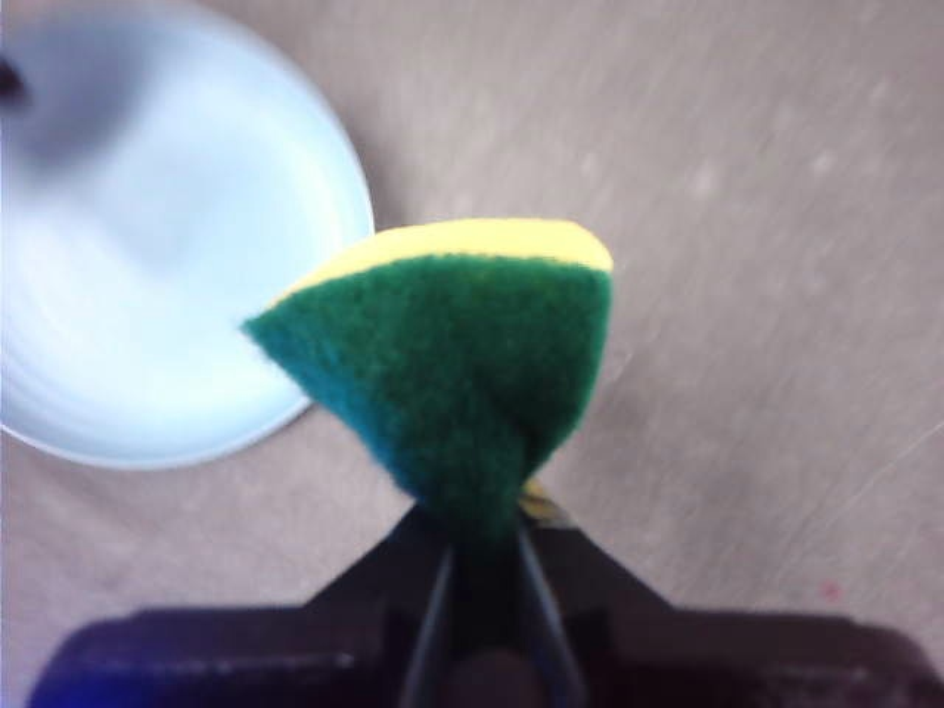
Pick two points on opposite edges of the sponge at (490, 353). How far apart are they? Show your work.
Physical size ≈ 4.7 cm
Edge pixels: (371, 237), (569, 431)
Apparent size = √((569 - 371)² + (431 - 237)²) = 277 px
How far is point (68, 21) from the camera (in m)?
0.350
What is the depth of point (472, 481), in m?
0.100
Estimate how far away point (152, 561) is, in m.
0.312
